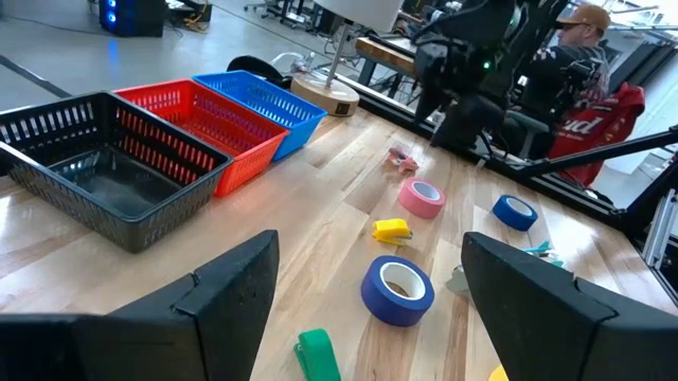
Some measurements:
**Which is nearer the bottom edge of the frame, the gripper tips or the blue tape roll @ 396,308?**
the blue tape roll @ 396,308

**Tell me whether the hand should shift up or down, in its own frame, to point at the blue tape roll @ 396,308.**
down

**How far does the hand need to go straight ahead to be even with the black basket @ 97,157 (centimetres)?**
23.3

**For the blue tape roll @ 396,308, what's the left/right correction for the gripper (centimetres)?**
3.5 to the right

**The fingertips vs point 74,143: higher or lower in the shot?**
lower

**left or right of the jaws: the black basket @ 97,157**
left

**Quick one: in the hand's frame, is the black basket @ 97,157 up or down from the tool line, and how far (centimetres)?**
2.6 down

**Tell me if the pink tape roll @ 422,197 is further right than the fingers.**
yes

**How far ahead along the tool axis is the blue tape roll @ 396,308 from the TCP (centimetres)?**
13.9

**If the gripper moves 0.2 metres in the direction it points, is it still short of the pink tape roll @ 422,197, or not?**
yes

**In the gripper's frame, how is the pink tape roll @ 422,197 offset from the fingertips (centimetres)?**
9.6 to the right, 10.5 down, 33.2 forward

